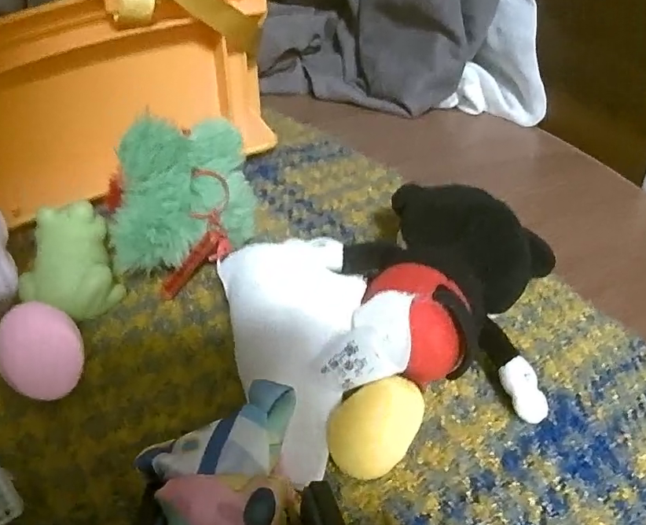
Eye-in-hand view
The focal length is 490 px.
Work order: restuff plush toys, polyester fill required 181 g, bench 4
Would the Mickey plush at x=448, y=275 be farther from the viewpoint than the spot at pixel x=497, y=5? Nope.
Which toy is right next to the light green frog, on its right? the fuzzy teal plush
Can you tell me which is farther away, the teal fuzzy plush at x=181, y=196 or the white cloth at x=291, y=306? The teal fuzzy plush.
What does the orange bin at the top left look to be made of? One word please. Plastic
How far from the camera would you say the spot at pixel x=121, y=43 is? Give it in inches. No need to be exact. 10 inches.
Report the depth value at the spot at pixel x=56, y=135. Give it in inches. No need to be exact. 11 inches.
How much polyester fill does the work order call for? 181 g
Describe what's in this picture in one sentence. Several soft toys and a white cloth item lie on a blue and yellow rug, with an orange bin and some grey fabric behind them.
